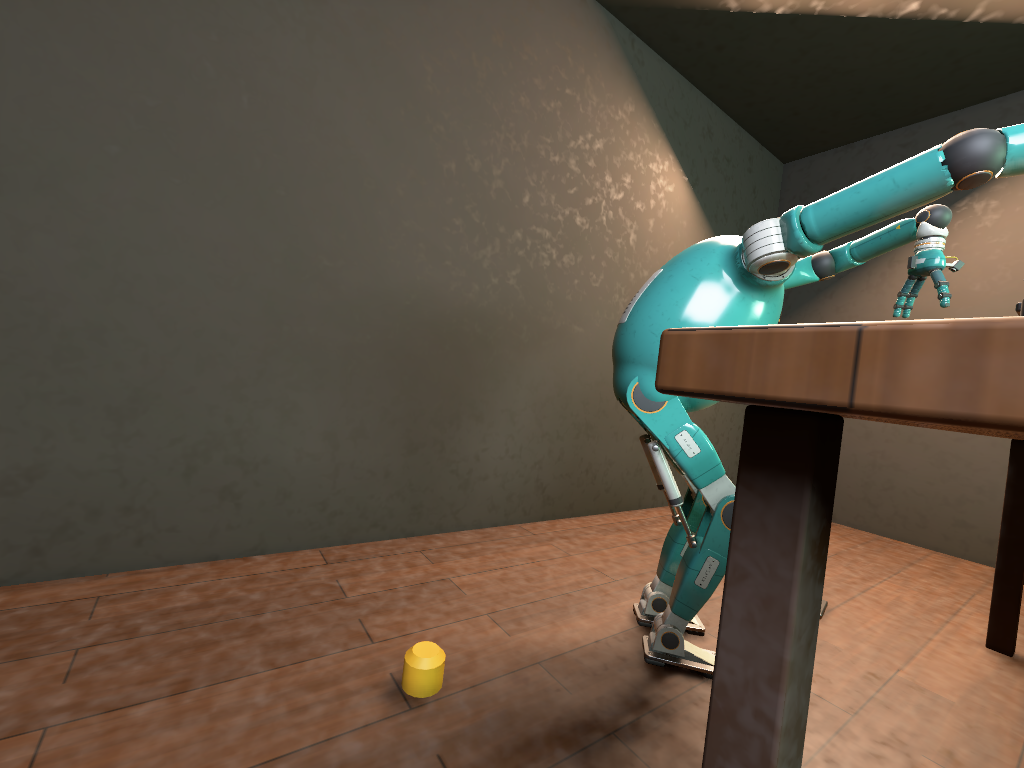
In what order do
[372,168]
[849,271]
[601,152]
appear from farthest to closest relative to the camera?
[849,271] → [601,152] → [372,168]

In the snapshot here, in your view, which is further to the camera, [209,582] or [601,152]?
[601,152]

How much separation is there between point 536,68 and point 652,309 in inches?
60.24

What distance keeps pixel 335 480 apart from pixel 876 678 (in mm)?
1747

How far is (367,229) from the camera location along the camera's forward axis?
63.04 inches

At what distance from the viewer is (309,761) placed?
0.74 m

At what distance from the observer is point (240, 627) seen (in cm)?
108.2

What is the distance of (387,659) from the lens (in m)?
1.03

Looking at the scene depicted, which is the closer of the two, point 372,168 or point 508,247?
point 372,168

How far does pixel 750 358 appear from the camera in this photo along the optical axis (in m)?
0.33

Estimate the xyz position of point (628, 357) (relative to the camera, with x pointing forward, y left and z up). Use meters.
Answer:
(1.164, -0.311, 0.071)

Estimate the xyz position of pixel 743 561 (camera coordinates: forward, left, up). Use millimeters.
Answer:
(385, -204, -156)

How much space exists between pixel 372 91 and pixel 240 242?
2.400 ft

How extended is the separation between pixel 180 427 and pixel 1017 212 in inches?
158.95

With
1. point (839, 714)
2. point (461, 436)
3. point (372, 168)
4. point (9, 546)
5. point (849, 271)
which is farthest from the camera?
point (849, 271)

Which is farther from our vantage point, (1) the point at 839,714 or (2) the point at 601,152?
(2) the point at 601,152

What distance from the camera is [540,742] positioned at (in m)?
0.84

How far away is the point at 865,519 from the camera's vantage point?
2776mm

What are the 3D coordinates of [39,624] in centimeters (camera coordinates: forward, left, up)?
(100.7, 109.0, -55.5)

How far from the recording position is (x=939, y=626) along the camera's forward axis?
1.55 meters

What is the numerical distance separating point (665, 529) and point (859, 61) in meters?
2.71

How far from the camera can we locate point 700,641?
1265mm

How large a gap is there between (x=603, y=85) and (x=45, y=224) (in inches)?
90.08
